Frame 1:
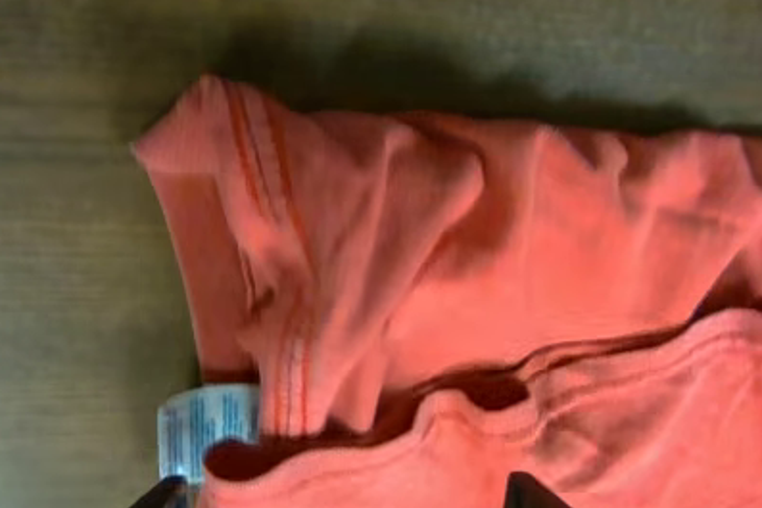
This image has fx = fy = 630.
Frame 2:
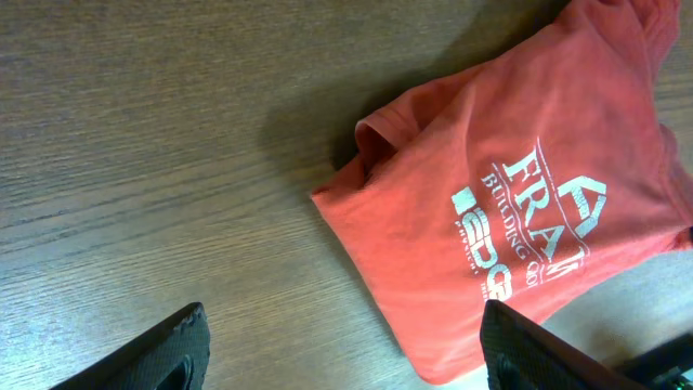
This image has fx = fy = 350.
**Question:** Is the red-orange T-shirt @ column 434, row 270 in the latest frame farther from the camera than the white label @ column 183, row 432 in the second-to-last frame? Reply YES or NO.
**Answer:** YES.

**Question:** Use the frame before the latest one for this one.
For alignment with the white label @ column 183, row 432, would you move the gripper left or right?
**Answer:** Left.

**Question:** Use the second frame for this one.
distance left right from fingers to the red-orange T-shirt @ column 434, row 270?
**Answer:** 5.2cm right.

